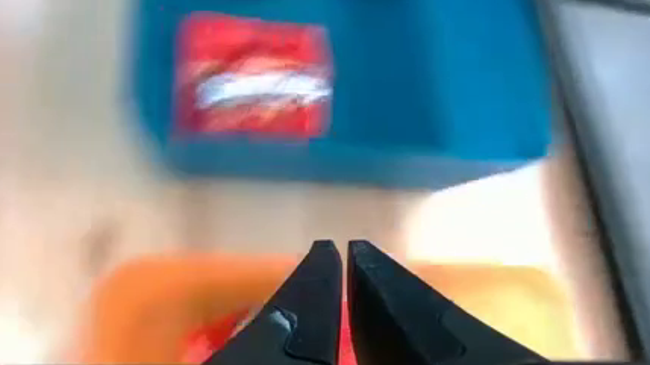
Operator: Determine the distance from pixel x=158, y=299 to pixel x=599, y=2. (in cm)
Robot: ~40.9 cm
Operator: How far is it from pixel x=438, y=320 over to pixel x=249, y=71, in cm?
Robot: ~19.6 cm
Operator: What's the distance from my viewpoint to pixel x=297, y=109, in cm?
Robot: ~24.4 cm
Operator: Could you estimate how far pixel x=350, y=131 is from the camera, in cm?
Robot: ~26.9 cm
Operator: Depth reading at pixel x=473, y=109, in cm?
Robot: ~27.2 cm
Operator: For this image, determine the depth of pixel x=599, y=2. (in cm)
Robot: ~41.0 cm
